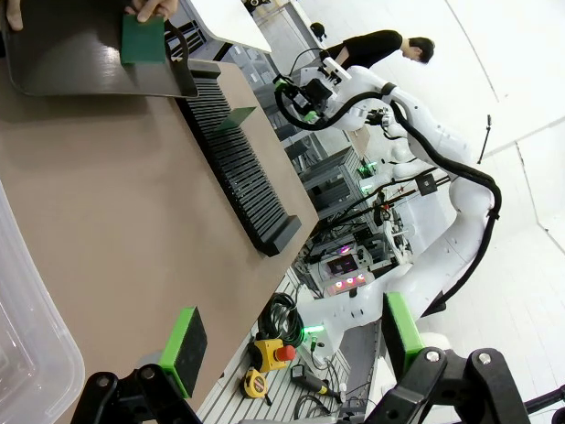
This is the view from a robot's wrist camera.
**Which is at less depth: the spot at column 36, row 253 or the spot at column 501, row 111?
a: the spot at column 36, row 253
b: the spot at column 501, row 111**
a

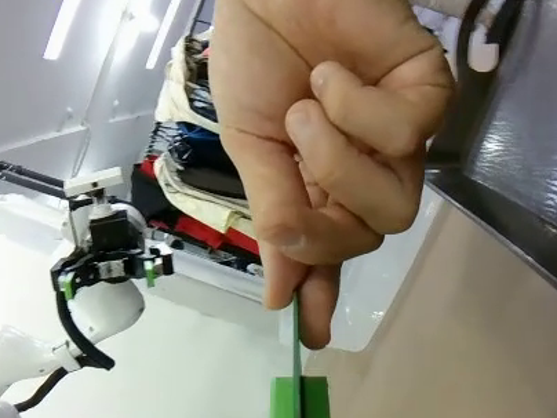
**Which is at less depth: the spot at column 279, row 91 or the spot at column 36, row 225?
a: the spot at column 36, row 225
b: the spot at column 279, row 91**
b

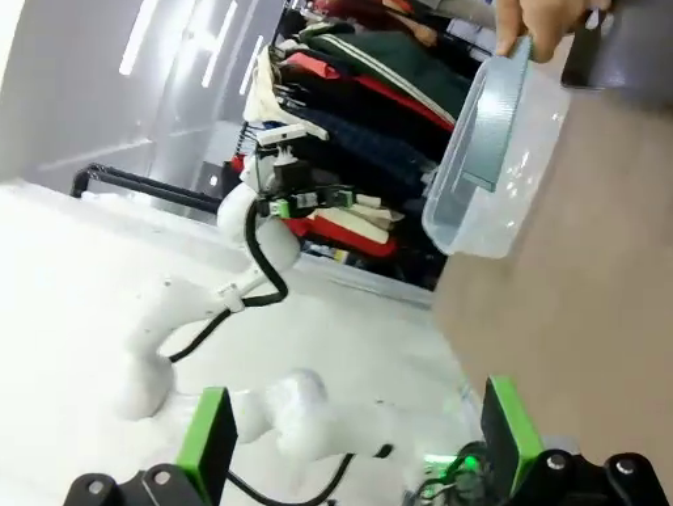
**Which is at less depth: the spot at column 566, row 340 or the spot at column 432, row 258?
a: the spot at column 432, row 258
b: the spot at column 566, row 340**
b

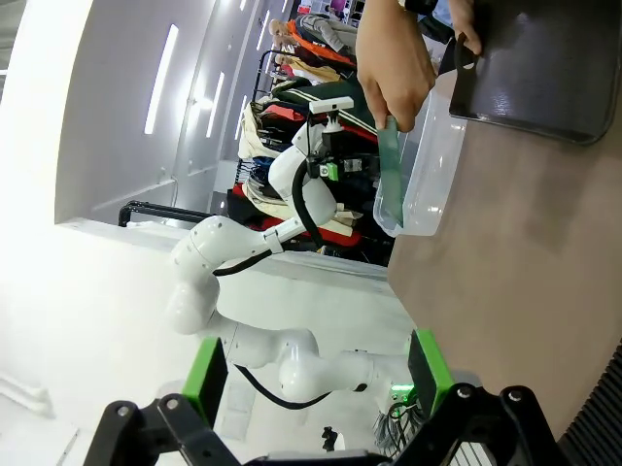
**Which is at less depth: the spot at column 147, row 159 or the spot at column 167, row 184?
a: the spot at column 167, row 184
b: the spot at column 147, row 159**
b

